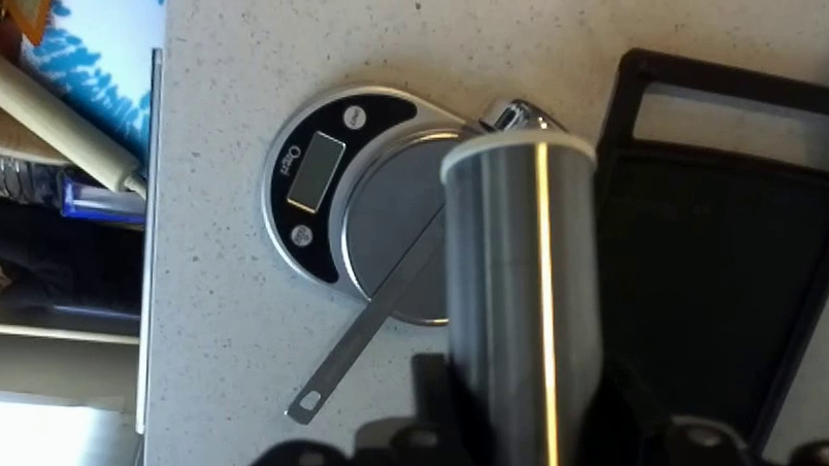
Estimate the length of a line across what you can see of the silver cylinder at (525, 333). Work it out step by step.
Physical span ≈ 3.2 cm
Edges: (448, 336), (600, 331)
Apparent span = √((600 − 448)² + (336 − 331)²) = 152 px
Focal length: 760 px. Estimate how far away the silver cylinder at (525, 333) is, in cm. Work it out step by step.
Distance = focal length × physical span / apparent span = 760 × 3.2 / 152 = 16.0 cm
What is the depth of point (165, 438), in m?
0.615
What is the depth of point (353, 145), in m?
0.521
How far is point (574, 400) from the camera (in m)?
0.152
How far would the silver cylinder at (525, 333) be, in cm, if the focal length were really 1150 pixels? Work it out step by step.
Distance = focal length × physical span / apparent span = 1150 × 3.2 / 152 = 24.2 cm
